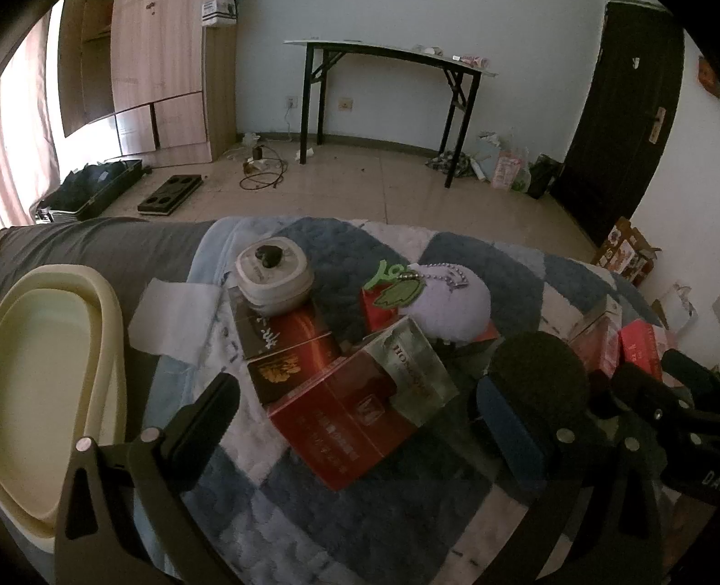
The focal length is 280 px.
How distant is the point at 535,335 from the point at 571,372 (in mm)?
34

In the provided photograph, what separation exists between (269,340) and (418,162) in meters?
1.802

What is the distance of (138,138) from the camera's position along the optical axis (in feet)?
3.674

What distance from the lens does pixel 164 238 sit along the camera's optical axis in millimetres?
239

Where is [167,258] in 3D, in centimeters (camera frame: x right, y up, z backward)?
(-18.6, 3.3, -22.2)

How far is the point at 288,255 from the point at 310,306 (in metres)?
0.037

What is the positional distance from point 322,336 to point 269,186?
126.6 centimetres

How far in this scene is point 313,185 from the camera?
1291 mm

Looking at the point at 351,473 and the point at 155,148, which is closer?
the point at 351,473

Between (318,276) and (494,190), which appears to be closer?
(318,276)

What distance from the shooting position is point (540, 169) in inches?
60.37

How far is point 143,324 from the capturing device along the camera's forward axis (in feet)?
0.575

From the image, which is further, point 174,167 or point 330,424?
point 174,167

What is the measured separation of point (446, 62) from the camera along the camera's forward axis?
94.7cm

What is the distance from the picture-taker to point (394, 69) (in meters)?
1.310

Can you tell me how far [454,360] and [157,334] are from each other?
0.226 metres

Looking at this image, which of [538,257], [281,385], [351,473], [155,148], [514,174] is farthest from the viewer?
[514,174]

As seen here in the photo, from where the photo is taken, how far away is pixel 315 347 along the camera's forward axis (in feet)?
0.524

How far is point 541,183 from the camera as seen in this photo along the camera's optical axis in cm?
156.8

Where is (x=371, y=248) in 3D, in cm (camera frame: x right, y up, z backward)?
(1.0, 3.9, -24.8)

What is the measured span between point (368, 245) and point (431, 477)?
0.636 ft

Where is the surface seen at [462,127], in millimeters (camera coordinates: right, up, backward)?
(540, 864, -1201)

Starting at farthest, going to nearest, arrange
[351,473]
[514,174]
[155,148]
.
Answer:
[514,174]
[155,148]
[351,473]
